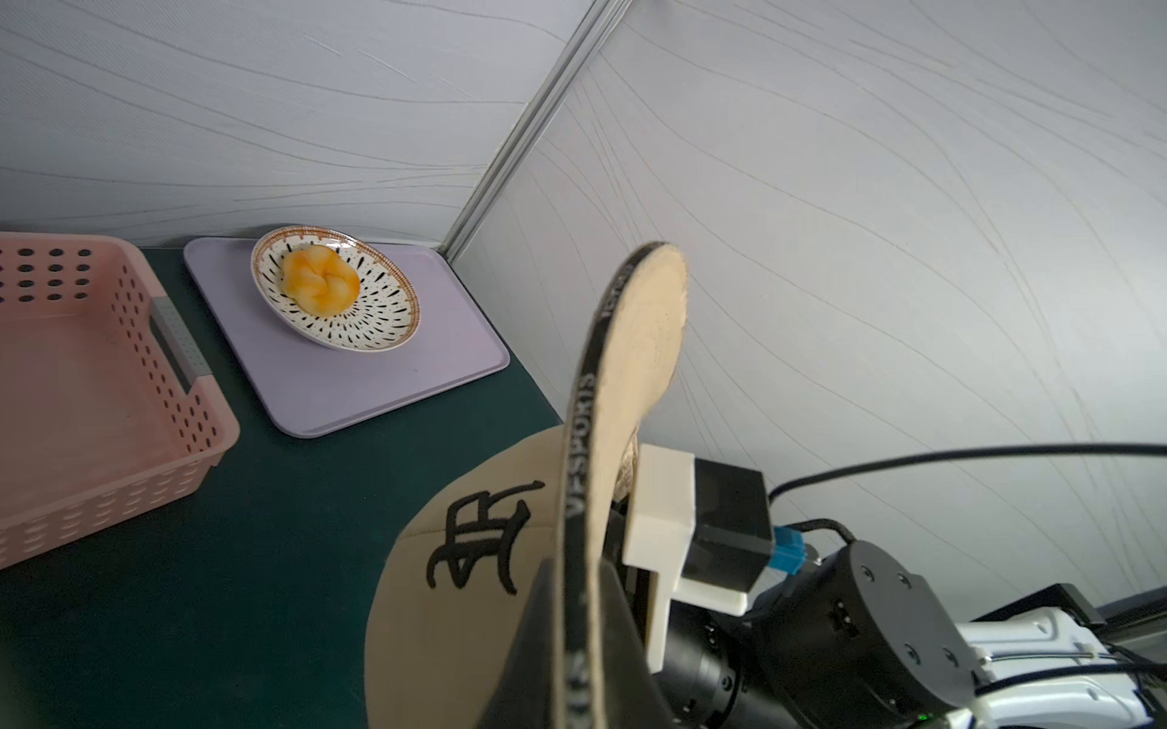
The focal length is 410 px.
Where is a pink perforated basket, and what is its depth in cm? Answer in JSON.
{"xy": [94, 378], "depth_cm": 34.4}
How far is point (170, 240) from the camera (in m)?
0.47
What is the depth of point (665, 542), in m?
0.14
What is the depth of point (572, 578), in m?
0.07
